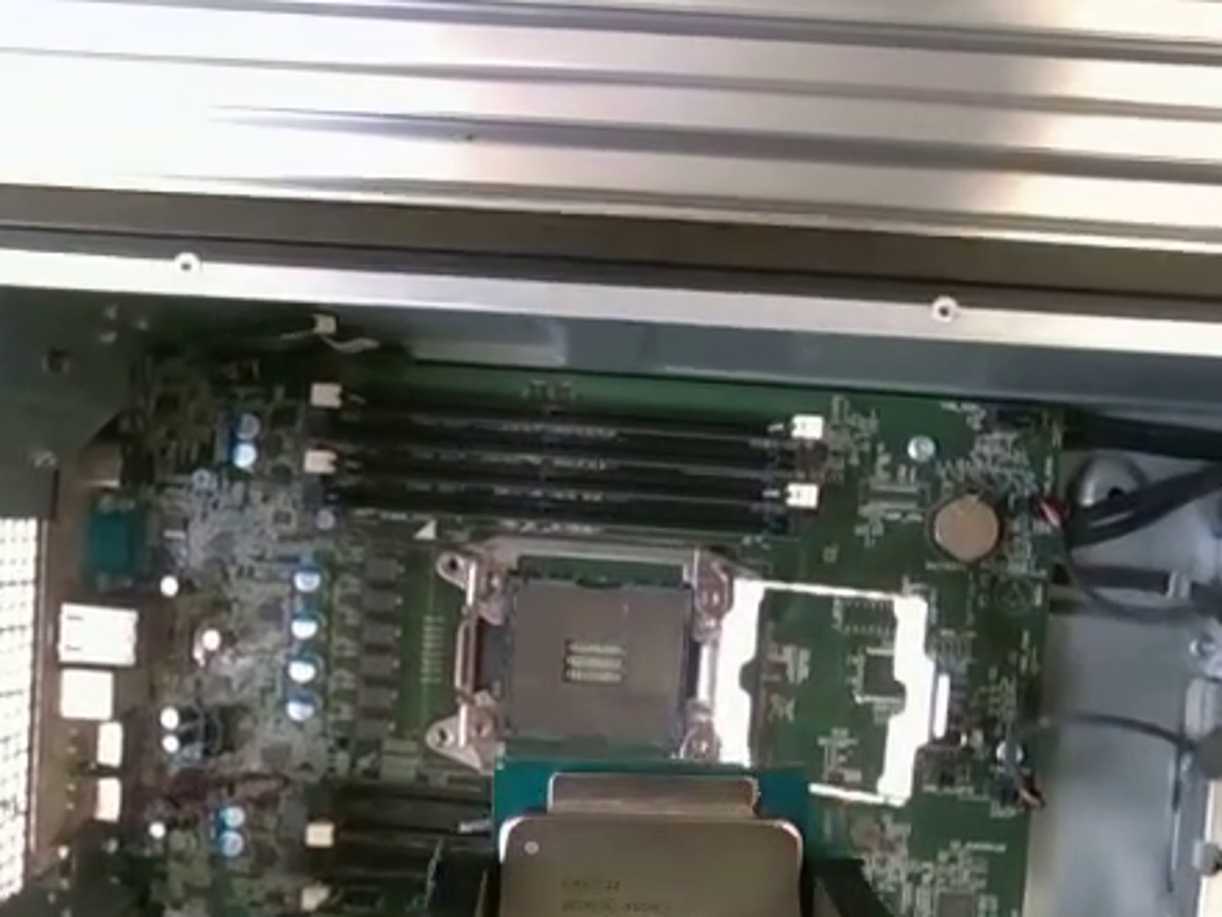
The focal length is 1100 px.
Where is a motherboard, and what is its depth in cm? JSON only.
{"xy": [429, 576], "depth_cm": 35.3}
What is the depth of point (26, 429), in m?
0.266
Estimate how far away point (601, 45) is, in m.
0.365
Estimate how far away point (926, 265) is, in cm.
19.8
